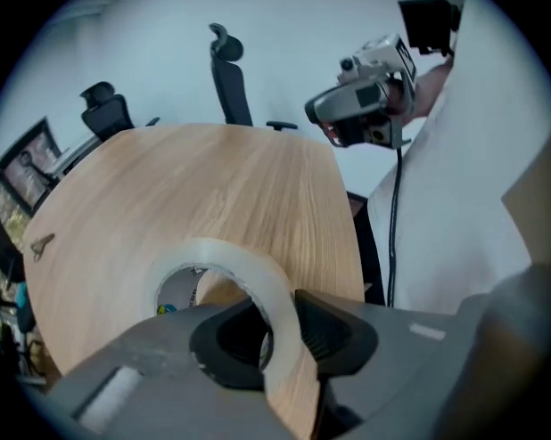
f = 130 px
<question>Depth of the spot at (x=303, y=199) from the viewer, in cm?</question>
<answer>21.6</answer>
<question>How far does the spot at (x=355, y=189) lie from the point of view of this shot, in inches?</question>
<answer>53.2</answer>
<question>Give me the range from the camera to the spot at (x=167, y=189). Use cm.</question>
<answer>18.9</answer>
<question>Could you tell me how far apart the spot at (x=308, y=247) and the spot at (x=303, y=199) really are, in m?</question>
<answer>0.086</answer>
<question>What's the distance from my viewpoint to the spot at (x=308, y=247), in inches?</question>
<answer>6.5</answer>
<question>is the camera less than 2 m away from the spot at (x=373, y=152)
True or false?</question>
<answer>True.</answer>
